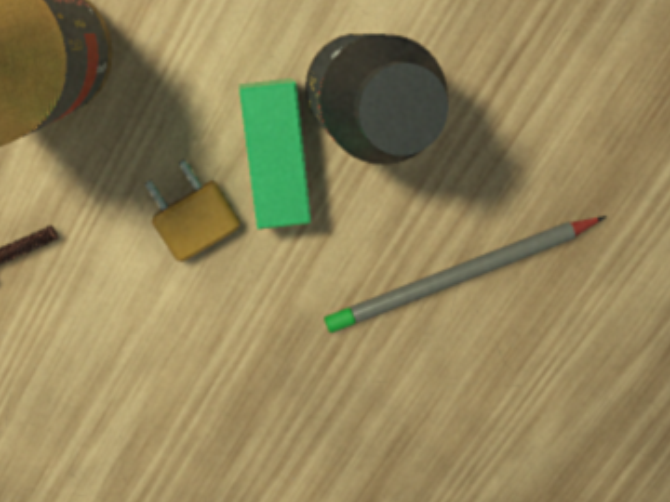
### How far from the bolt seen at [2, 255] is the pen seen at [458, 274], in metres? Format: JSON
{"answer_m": 0.222}

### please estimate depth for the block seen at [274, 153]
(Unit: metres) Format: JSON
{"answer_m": 0.385}

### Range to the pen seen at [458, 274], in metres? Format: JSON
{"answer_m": 0.435}

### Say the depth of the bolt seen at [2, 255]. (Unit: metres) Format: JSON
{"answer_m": 0.405}

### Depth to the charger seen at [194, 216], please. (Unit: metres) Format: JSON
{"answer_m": 0.407}

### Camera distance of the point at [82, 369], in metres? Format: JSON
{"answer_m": 0.436}

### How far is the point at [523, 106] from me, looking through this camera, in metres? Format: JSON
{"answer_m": 0.427}

